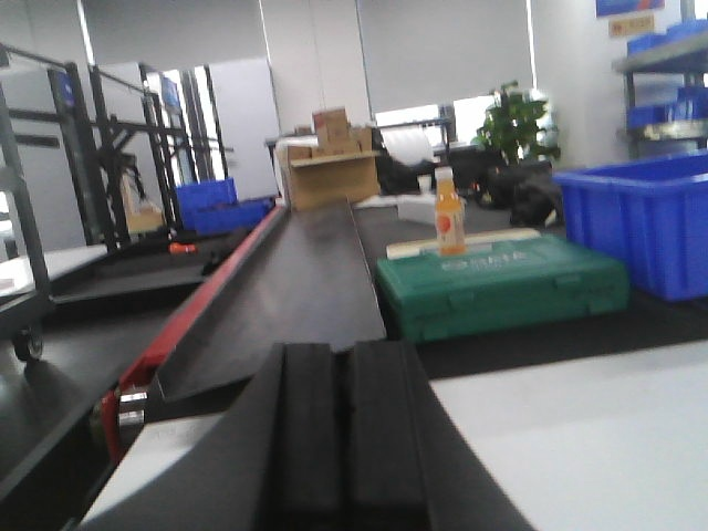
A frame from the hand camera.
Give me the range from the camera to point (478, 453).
Approx. 57.6 centimeters.
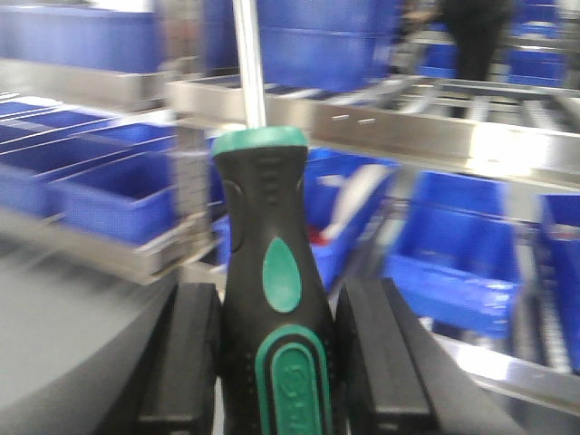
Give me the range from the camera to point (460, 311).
Approx. 109.9 centimeters.
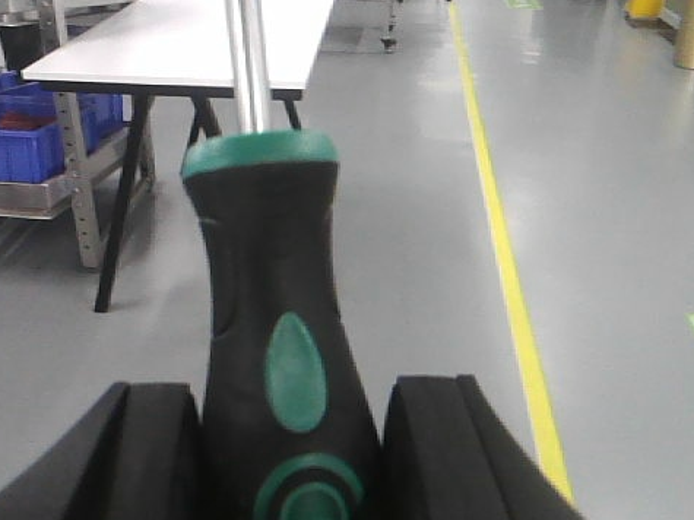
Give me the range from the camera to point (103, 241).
Approx. 226.1 centimeters.
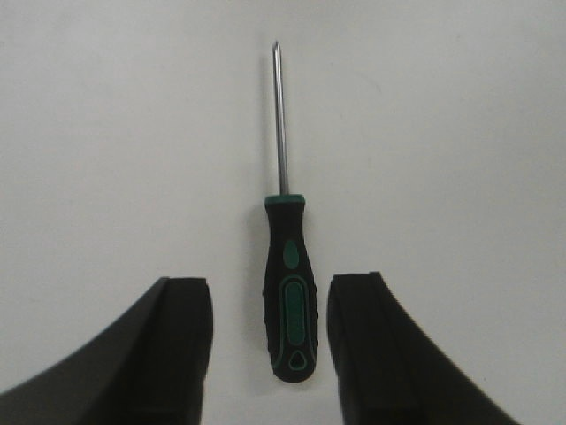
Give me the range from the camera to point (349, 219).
Approx. 28.9 centimeters.
